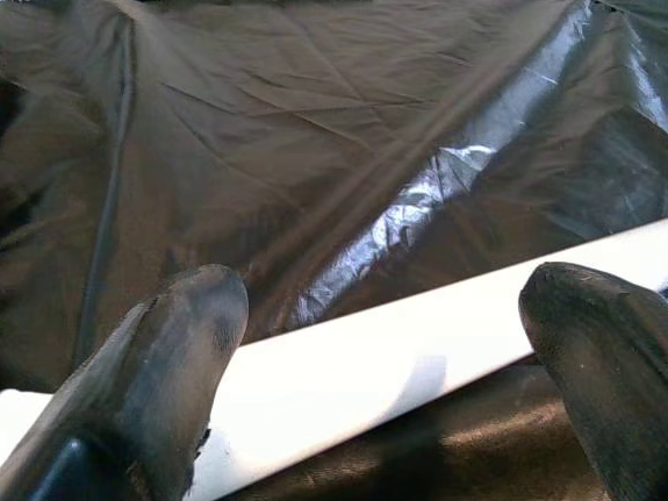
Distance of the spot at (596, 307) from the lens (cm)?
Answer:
about 7.5 centimeters
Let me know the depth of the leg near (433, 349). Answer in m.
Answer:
about 0.153 meters
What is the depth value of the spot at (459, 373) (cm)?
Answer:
about 15.7 centimeters
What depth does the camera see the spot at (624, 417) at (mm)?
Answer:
about 68 millimeters
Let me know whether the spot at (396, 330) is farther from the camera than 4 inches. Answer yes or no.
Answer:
yes
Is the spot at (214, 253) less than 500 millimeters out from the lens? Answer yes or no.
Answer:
yes
